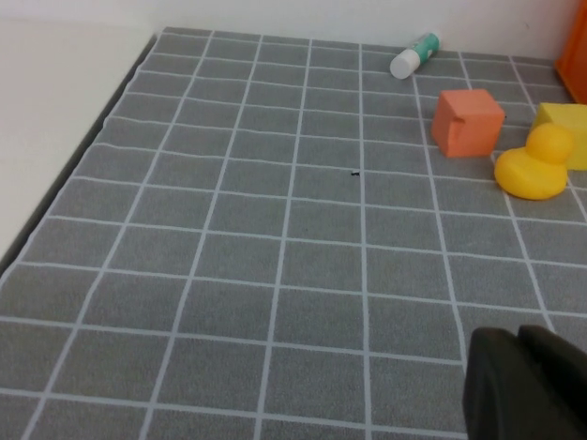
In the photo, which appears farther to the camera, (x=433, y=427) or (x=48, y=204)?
(x=48, y=204)

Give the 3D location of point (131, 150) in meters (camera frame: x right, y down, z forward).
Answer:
(-0.119, -0.051, 0.419)

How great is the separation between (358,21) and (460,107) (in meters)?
0.204

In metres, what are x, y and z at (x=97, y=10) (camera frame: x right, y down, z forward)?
(-0.203, -0.217, 0.594)

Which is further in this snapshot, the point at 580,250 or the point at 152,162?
the point at 152,162

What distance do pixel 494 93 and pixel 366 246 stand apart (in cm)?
24.9

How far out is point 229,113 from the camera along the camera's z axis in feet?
1.532

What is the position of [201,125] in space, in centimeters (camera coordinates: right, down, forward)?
(-7.4, -7.6, 45.2)

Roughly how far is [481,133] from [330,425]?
253 mm

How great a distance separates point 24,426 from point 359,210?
0.227m

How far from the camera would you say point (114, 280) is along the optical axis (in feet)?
1.039

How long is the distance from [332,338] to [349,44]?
1.245 ft

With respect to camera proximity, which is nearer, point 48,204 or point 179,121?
point 48,204

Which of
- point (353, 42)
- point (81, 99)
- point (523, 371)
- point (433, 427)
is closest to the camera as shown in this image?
point (523, 371)

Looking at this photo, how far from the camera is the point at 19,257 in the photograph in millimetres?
327

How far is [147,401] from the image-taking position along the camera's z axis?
26.0 centimetres

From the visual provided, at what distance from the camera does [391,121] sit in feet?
1.536

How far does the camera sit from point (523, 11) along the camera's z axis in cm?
54.5

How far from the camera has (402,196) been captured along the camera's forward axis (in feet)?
1.277

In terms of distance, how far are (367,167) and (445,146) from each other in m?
0.064

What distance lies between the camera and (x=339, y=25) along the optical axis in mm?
574

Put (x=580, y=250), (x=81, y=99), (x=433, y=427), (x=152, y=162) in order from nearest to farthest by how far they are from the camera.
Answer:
(x=433, y=427) → (x=580, y=250) → (x=152, y=162) → (x=81, y=99)

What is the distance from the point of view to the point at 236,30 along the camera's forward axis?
0.590m
